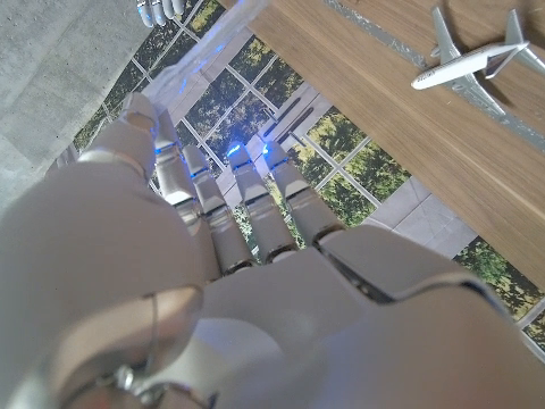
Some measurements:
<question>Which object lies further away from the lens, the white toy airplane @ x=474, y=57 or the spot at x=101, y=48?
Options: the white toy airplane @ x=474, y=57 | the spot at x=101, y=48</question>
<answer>the spot at x=101, y=48</answer>
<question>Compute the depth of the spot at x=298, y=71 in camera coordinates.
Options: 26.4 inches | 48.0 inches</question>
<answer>26.4 inches</answer>
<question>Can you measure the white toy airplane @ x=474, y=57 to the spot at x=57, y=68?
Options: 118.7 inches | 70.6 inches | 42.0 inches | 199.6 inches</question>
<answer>42.0 inches</answer>
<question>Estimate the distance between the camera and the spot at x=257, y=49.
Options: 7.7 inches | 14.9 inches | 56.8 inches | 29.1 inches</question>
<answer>29.1 inches</answer>
